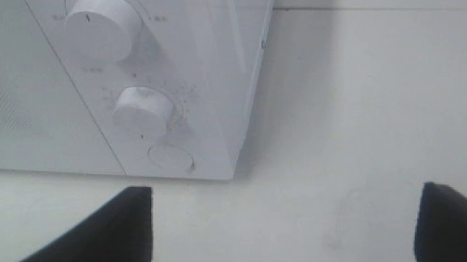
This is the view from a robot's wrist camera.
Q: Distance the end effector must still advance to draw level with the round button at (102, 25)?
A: 0.146 meters
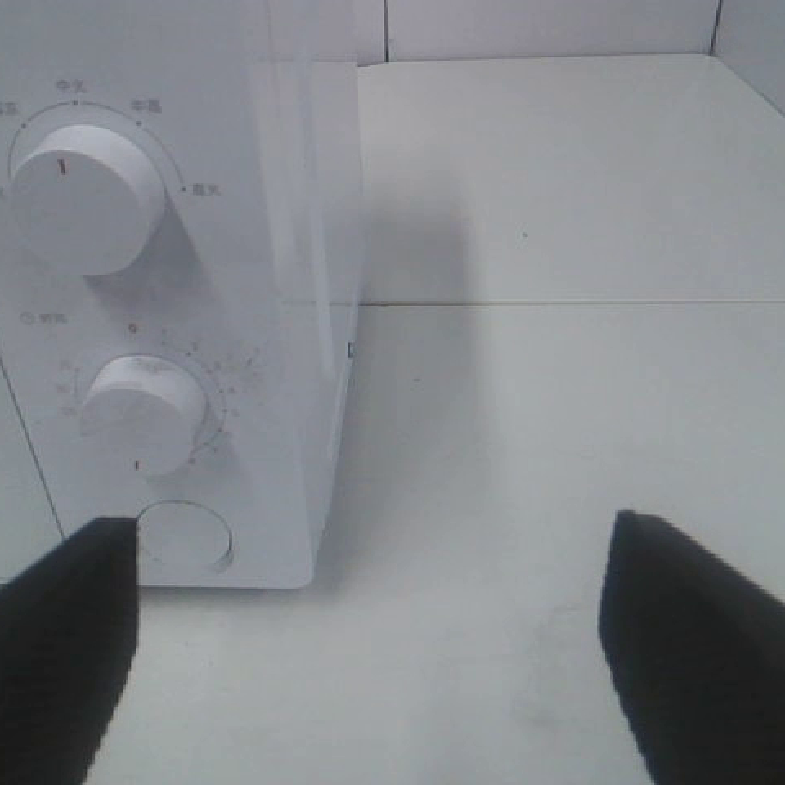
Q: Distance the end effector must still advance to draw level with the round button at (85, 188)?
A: 0.113 meters
